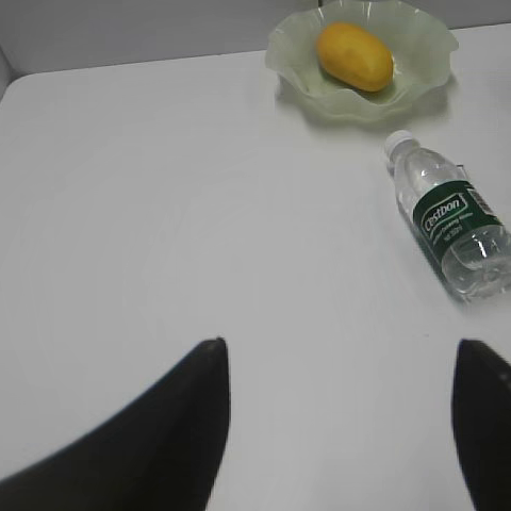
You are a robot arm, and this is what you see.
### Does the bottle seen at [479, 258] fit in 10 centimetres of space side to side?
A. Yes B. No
A.

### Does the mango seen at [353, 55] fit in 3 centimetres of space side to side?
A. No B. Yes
A.

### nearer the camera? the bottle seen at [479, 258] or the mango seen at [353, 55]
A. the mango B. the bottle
B.

